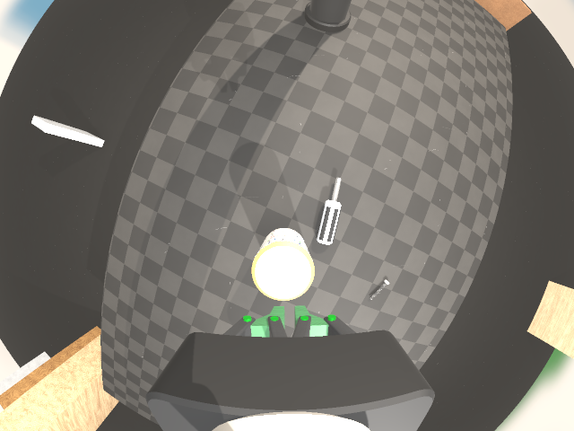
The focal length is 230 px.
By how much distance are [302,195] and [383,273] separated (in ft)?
0.62

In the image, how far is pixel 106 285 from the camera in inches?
13.91

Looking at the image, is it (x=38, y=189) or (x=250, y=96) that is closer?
(x=250, y=96)

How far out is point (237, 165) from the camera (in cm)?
33.9

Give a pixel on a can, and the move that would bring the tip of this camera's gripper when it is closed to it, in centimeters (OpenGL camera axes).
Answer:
(282, 266), offset (-0.6, 1.3, -9.0)

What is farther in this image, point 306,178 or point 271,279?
point 306,178

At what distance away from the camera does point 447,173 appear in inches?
13.39

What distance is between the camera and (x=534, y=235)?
102.3 centimetres

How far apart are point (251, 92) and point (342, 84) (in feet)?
0.50

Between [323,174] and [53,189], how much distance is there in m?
1.86

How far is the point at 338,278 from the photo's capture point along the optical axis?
0.35m

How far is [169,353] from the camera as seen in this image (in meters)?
0.36

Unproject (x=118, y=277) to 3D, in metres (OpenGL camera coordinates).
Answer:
(-0.335, -0.124, -0.352)

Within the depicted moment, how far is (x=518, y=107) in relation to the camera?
95.8cm

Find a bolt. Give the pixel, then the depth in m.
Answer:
(386,283), 0.345 m

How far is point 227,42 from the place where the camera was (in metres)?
0.32

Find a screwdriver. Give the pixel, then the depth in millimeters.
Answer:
[329,217], 320 millimeters

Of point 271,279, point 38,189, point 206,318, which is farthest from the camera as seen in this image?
point 38,189

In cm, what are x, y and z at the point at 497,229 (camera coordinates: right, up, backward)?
(136.9, -9.0, -101.8)

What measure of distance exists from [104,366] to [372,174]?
0.79 metres
